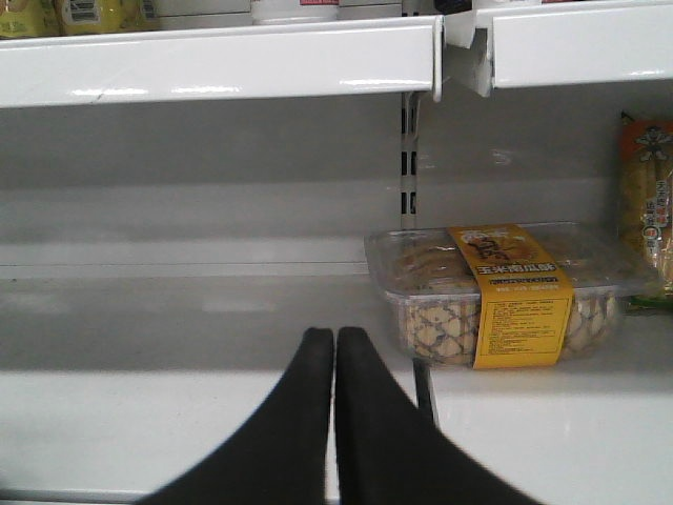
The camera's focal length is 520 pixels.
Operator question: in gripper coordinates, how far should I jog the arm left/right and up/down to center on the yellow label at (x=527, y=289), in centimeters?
Move the gripper 15.6 cm right and 12.1 cm down.
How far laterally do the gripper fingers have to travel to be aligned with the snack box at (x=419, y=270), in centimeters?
I'd say 7.8 cm right.
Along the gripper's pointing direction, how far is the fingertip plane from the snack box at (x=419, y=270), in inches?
Still 13.1 in.
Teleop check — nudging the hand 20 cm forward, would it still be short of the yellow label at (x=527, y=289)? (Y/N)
Y
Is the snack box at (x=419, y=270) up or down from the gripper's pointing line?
For pointing at the snack box at (x=419, y=270), the required vertical shift in the end effector's frame is down.
